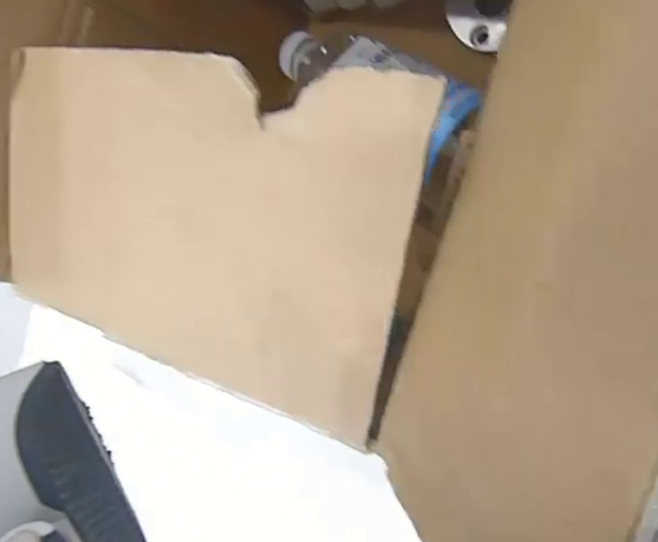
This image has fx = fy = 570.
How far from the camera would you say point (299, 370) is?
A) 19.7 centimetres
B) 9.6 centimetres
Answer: A
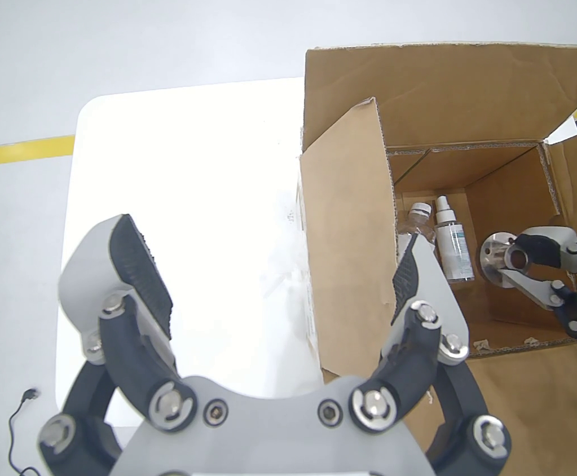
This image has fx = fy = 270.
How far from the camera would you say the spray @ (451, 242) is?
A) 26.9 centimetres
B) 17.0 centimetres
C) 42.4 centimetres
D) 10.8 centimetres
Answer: C
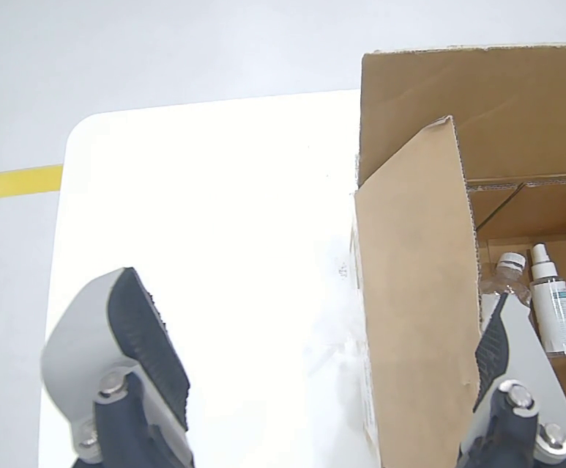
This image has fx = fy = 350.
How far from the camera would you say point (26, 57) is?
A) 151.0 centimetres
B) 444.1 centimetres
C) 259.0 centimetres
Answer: A
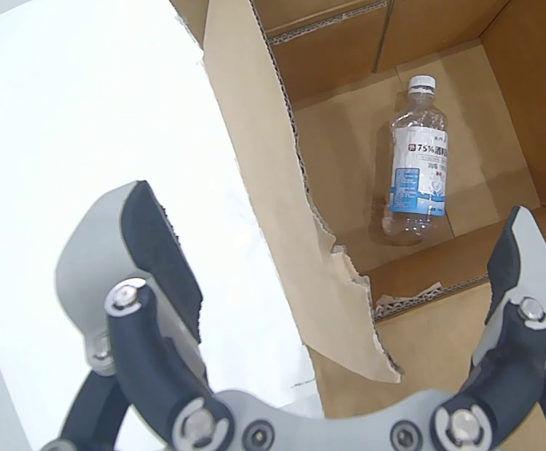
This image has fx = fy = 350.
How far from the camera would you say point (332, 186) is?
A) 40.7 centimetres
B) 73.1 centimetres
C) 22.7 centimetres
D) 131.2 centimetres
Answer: A
